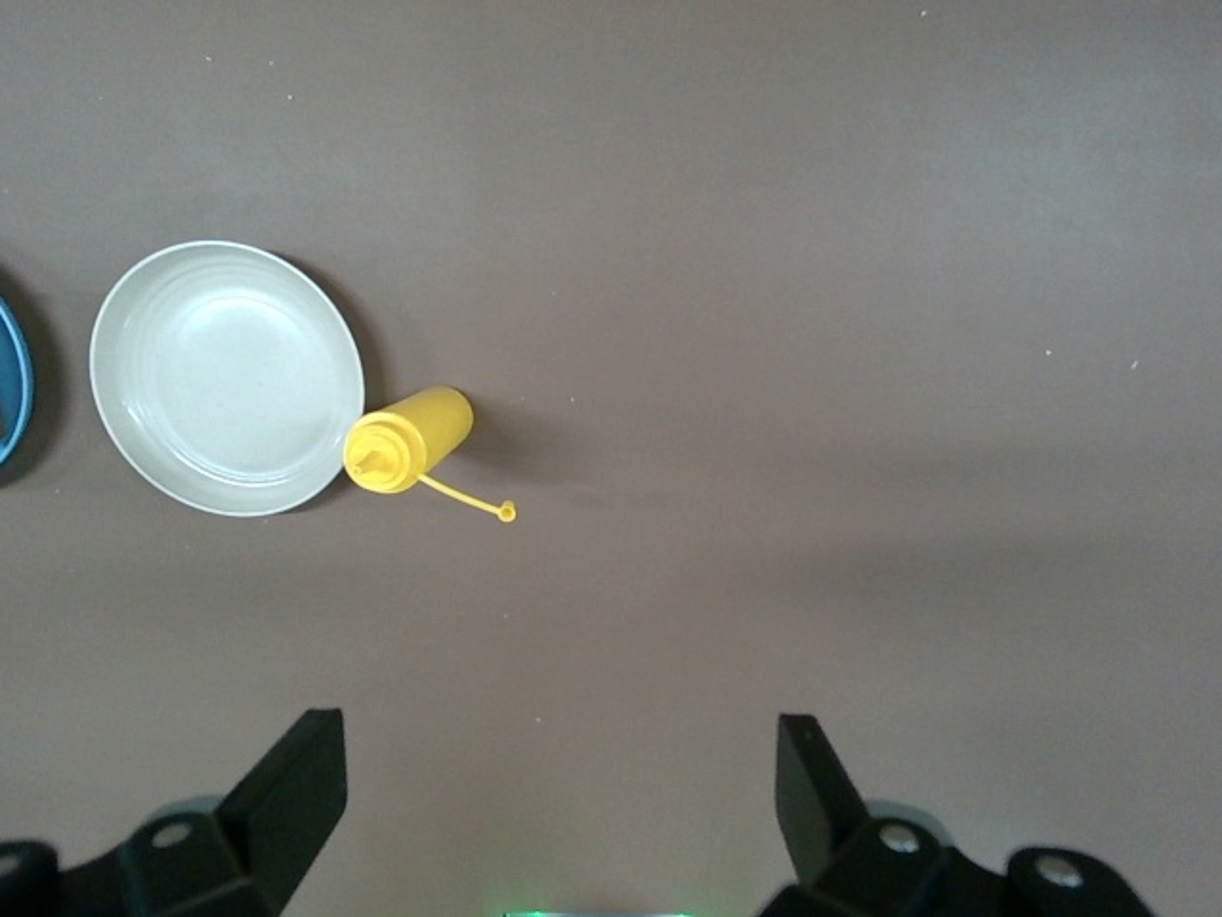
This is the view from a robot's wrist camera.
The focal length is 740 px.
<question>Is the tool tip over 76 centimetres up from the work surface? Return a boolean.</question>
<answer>False</answer>
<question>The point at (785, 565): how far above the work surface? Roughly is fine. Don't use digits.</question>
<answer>Zero centimetres</answer>
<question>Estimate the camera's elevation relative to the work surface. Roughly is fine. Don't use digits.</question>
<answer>Fifty-four centimetres</answer>
